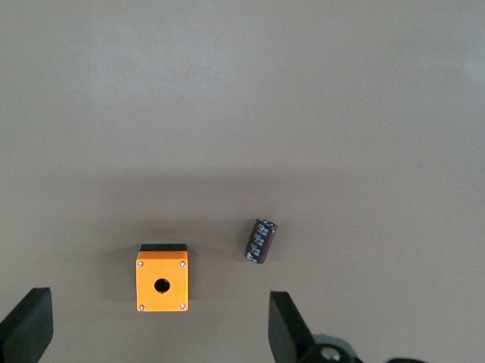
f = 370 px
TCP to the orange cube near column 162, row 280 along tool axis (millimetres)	360
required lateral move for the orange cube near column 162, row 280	left
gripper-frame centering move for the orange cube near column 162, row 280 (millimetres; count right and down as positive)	[-23, 150]
